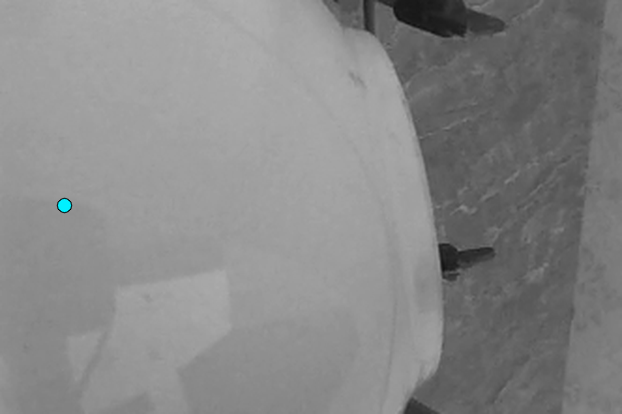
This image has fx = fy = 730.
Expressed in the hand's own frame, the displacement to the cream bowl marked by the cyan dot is 2.8 centimeters to the left, 3.3 centimeters up and 1.0 centimeters back.
